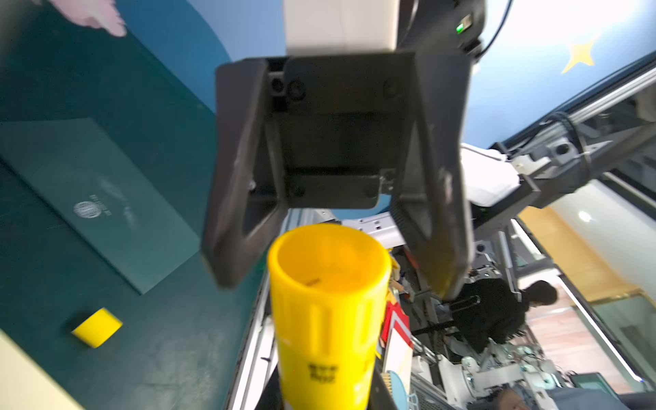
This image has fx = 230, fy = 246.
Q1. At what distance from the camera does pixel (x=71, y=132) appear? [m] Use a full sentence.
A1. From the lens, pixel (x=71, y=132) is about 0.284 m away.

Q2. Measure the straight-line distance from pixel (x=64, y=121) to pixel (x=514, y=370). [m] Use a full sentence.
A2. Pixel (x=64, y=121) and pixel (x=514, y=370) are 1.172 m apart.

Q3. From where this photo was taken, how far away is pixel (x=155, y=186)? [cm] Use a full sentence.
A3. Pixel (x=155, y=186) has a depth from the camera of 33.5 cm.

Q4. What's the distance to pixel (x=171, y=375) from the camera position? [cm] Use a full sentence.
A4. Pixel (x=171, y=375) lies at roughly 25.7 cm from the camera.

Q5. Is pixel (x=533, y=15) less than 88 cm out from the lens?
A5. yes

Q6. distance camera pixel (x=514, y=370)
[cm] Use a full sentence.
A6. Looking through the camera, pixel (x=514, y=370) is about 72.7 cm away.

